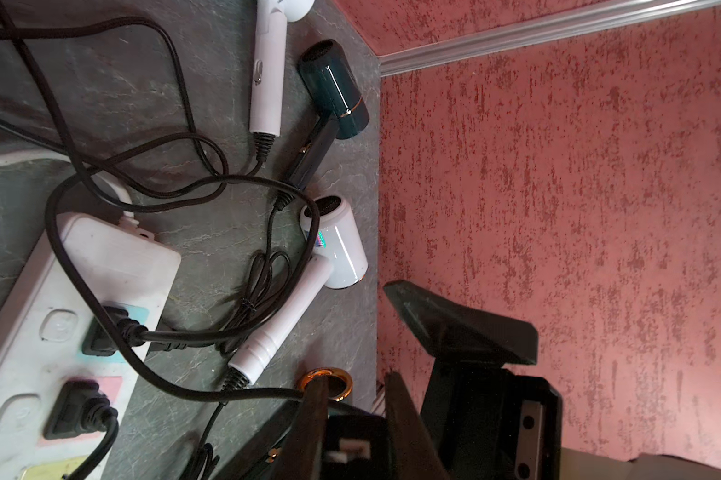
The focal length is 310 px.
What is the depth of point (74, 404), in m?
0.18
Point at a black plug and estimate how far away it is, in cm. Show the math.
Position in the image: (81, 410)
Opposite edges: (76, 380), (81, 434)
Size in the image = √((81 - 76)² + (434 - 380)²) = 54 px
Actual size ≈ 2.9 cm
Distance from the camera = focal length · actual size / size in the image = 310 · 2.9 / 54 = 16.6 cm
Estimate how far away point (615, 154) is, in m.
0.57
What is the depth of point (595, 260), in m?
0.58
